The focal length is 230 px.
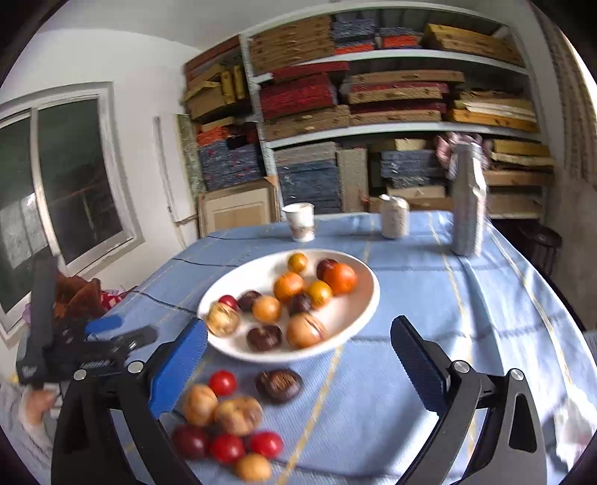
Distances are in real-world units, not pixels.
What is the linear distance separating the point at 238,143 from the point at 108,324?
1.677 metres

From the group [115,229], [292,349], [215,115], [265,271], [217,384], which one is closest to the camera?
[217,384]

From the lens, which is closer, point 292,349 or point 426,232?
point 292,349

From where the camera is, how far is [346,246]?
499 mm

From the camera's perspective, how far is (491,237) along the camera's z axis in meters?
0.370

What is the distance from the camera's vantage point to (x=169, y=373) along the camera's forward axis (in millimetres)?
70

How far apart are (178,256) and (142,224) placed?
2.966 feet

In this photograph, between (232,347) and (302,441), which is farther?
(232,347)

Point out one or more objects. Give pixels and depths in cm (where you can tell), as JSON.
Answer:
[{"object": "tall wrapped bottle", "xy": [468, 202], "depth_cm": 31.9}, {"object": "can", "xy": [394, 216], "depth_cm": 45.9}, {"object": "paper cup", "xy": [300, 221], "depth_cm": 54.8}, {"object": "white plate", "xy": [358, 310]}]

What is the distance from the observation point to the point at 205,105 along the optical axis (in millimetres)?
1353

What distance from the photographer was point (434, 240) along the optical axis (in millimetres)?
438

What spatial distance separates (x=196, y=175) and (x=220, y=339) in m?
1.678

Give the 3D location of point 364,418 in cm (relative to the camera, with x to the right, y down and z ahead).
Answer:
(5.8, 14.8, 16.3)

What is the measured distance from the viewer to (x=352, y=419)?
16.4 centimetres

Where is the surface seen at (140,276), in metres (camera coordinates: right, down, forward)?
(-1.006, 0.140, 1.197)

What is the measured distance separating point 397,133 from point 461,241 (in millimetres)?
1127

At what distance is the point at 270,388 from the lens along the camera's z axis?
7.55 inches

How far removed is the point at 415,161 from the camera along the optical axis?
1123 mm
